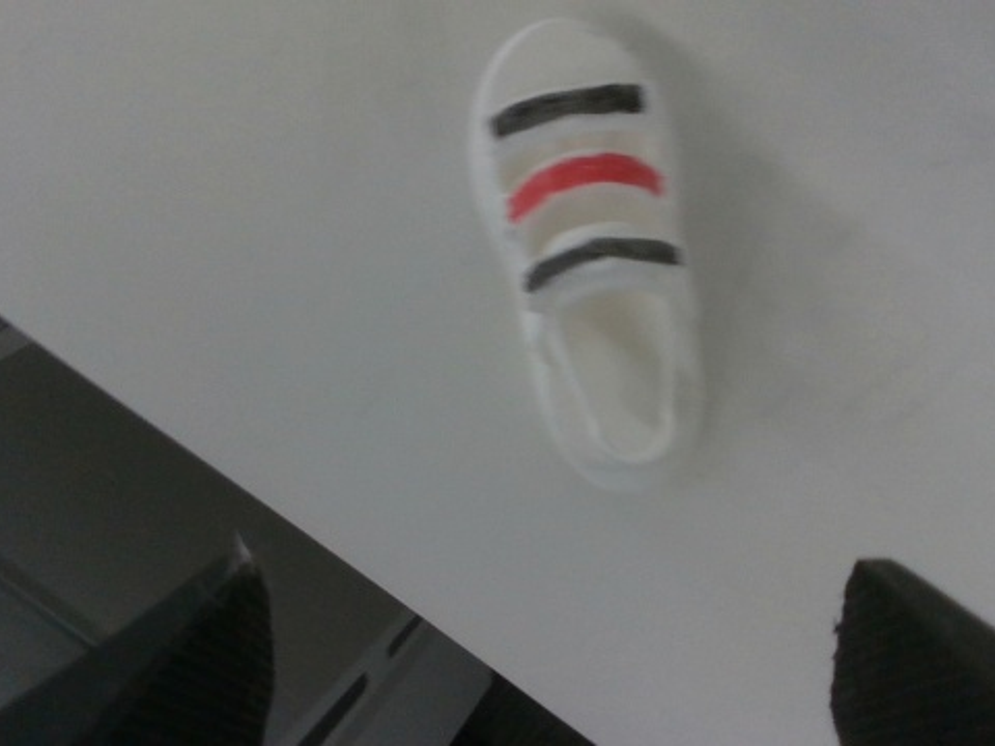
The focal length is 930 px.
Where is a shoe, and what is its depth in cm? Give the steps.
Pixel: (593, 249)
Edge pixels: (506, 267), (682, 241)
Size in the image = √((682 − 506)² + (267 − 241)²) = 178 px
True size ≈ 4.8 cm
Depth = focal length × true size ÷ size in the image = 930 × 4.8 ÷ 178 = 25.1 cm
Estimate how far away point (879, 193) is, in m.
0.275
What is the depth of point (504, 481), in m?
0.290
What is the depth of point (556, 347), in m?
0.252
